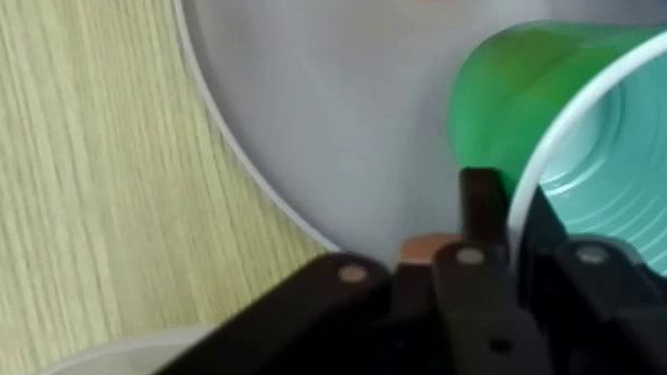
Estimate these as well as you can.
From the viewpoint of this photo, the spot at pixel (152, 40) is 11.5 in away.
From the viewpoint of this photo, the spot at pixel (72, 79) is 11.6 in away.
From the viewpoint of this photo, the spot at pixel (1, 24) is 11.5 in away.
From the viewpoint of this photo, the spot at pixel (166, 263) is 11.7 in away.
